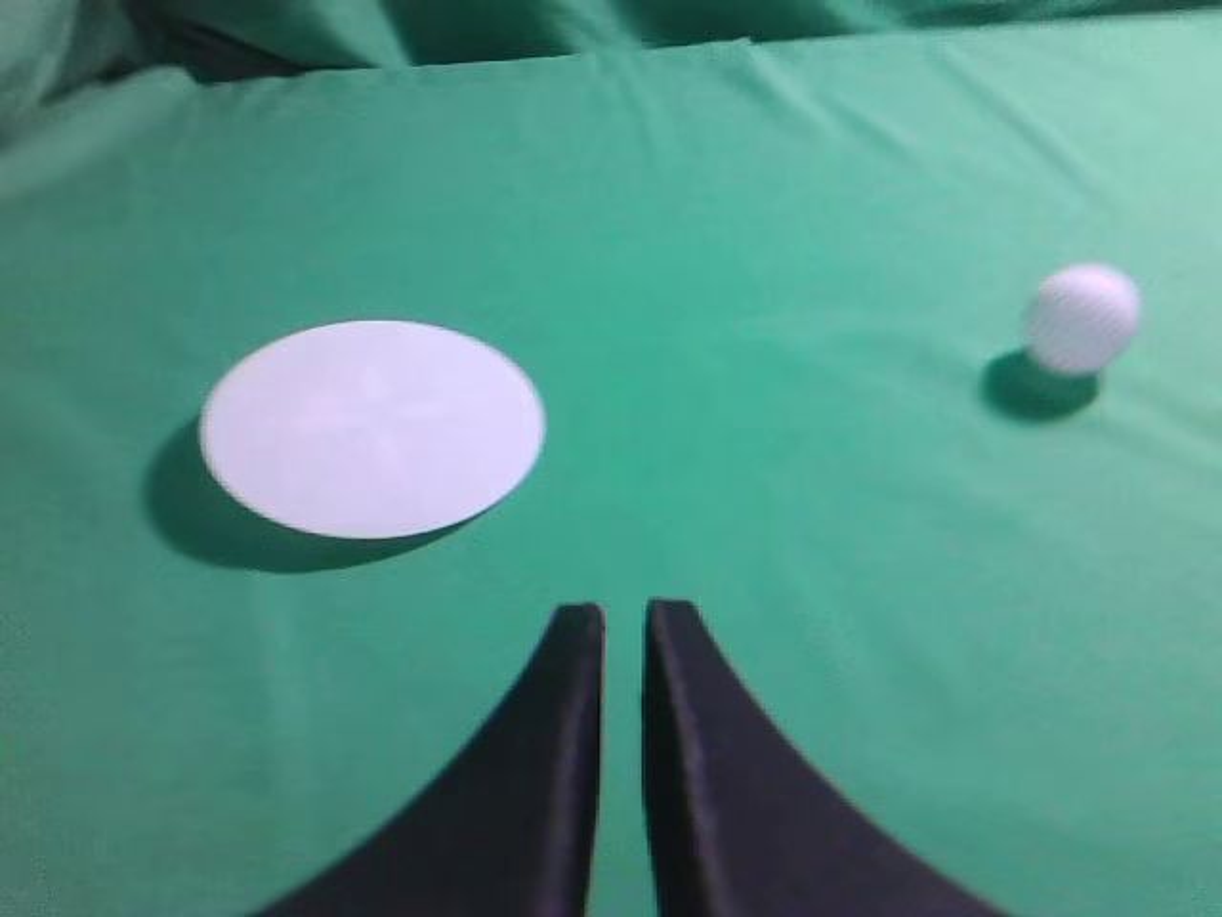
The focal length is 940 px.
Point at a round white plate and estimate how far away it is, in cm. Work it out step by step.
Location: (354, 428)
Edges: (201, 429), (543, 429)
Span in pixels = 543 − 201 = 342 px
Physical span ≈ 11.9 cm
Distance from the camera = focal length × physical span ÷ span in pixels = 940 × 11.9 ÷ 342 = 32.7 cm
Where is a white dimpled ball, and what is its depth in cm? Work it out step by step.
Location: (1083, 316)
Edges: (1084, 264), (1084, 373)
Span in pixels = 373 − 264 = 109 px
Physical span ≈ 4.1 cm
Distance from the camera = focal length × physical span ÷ span in pixels = 940 × 4.1 ÷ 109 = 35.4 cm
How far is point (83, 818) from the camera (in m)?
0.235
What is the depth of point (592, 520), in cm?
31.6
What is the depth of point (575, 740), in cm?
8.4
